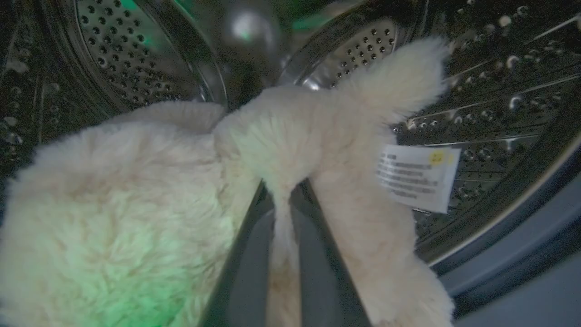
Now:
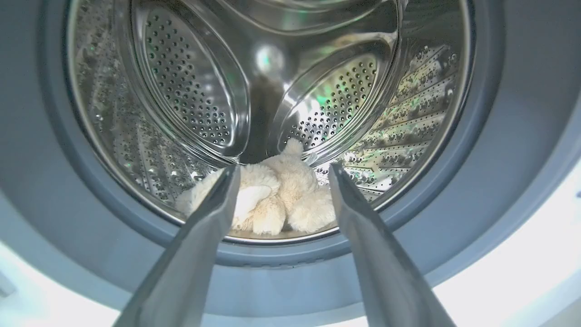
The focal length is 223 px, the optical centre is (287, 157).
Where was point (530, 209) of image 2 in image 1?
out of view
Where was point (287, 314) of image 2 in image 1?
out of view
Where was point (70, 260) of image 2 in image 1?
out of view
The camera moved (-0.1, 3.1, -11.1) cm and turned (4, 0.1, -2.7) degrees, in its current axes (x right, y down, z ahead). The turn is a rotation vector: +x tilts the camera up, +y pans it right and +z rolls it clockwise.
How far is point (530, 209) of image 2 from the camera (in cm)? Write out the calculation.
Match in image 1: out of view, so can't triangulate
Depth ~ 12.9 cm
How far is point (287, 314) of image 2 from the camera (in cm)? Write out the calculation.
Match in image 1: out of view, so can't triangulate
Depth ~ 18.8 cm
